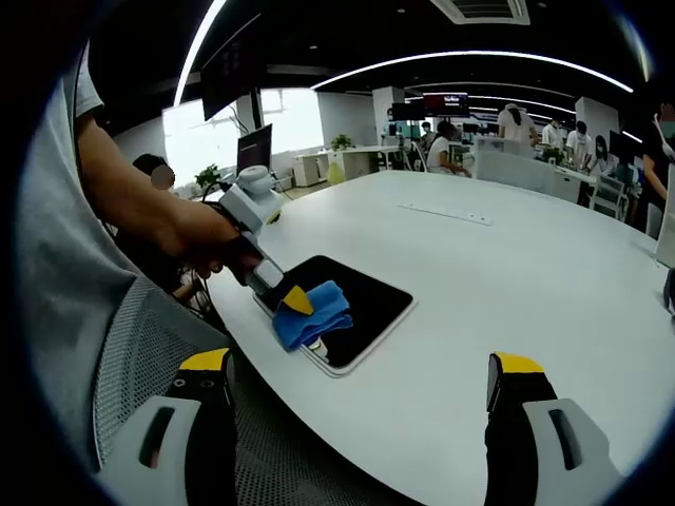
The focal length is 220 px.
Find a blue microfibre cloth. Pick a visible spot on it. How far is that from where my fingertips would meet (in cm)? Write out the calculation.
Where the fingertips would meet: at (365, 346), depth ~ 12.8 cm
Blue microfibre cloth: at (299, 329), depth ~ 26.3 cm
Ahead = object depth - fingertip depth = 26.3 - 12.8 = 13.5 cm
Right of the fingertips ~ -7.1 cm
Down from the fingertips ~ 3.7 cm
Straight-line distance = sqrt(ahead**2 + right**2 + down**2) = sqrt(13.5**2 + (-7.1)**2 + 3.7**2) = 15.7 cm
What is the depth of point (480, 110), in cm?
384.7
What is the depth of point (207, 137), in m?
3.194
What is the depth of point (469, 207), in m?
0.622
